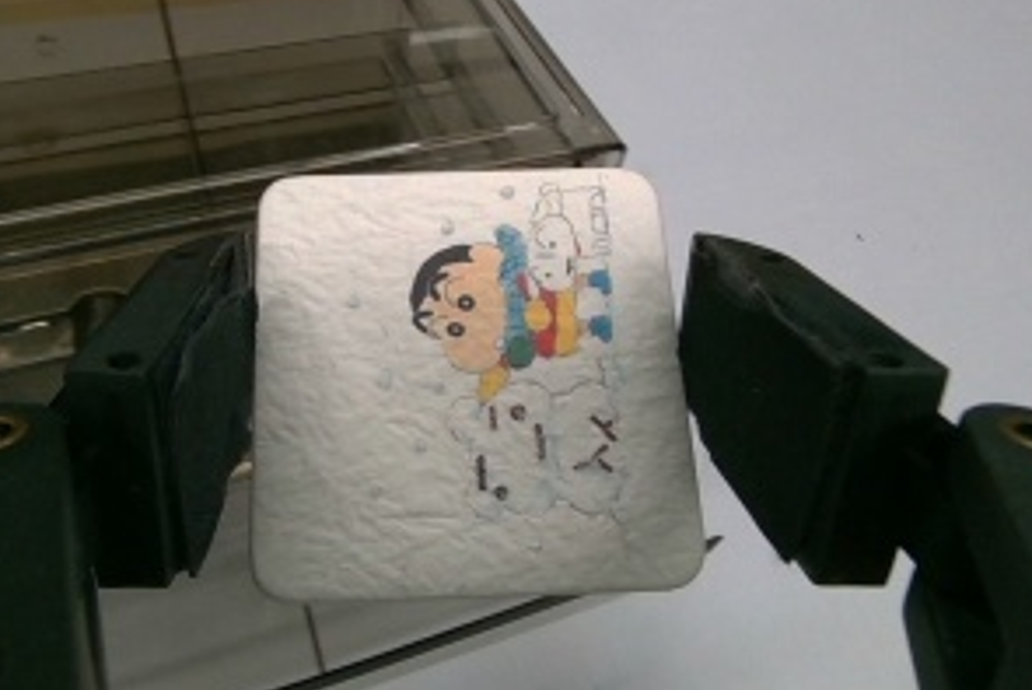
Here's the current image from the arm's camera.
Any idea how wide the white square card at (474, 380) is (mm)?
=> 53 mm
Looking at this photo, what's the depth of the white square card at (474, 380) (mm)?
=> 93 mm
